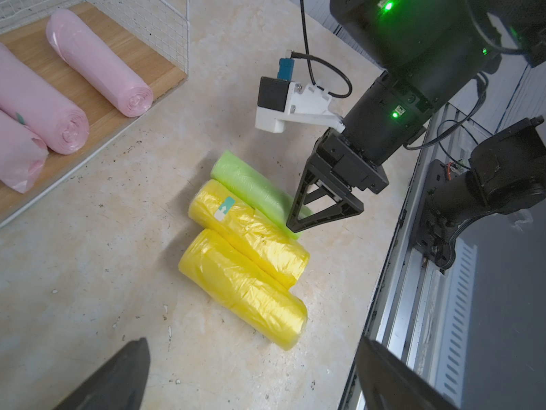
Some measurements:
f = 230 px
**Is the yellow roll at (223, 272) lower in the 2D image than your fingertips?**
No.

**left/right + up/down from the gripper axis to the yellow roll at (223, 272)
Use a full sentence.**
To line the gripper up with the yellow roll at (223, 272) in its own frame, it should move 2 cm to the left and 5 cm down.

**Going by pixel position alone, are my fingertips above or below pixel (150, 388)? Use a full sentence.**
The fingertips appear above pixel (150, 388) in the picture.

